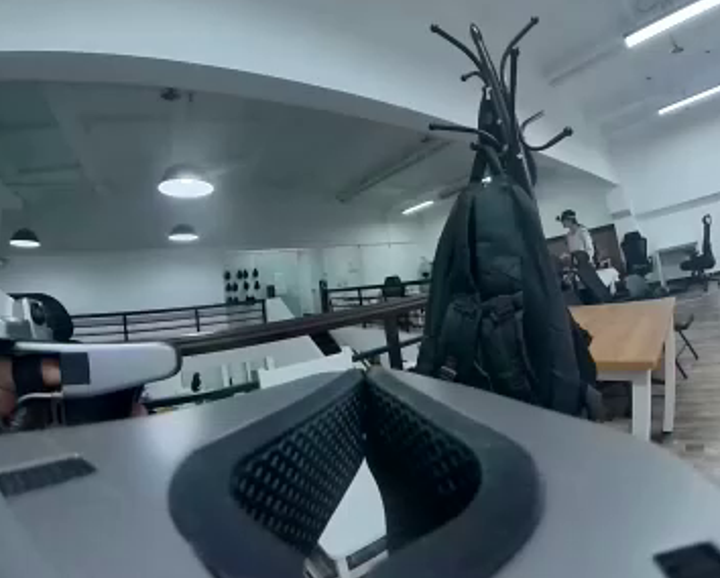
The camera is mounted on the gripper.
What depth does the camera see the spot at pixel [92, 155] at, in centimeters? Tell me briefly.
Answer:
The depth of the spot at pixel [92, 155] is 281.3 centimeters.
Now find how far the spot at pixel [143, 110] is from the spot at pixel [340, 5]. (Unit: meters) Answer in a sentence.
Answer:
The direct distance between the spot at pixel [340, 5] and the spot at pixel [143, 110] works out to 2.250 meters.
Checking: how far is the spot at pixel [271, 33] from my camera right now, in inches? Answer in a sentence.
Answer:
From the lens, the spot at pixel [271, 33] is about 49.4 inches away.
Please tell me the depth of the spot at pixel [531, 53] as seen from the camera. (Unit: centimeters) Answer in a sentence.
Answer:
The range from the camera to the spot at pixel [531, 53] is 260.1 centimeters.
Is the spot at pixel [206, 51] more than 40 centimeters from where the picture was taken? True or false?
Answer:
true
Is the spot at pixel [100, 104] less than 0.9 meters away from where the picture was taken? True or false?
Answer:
false
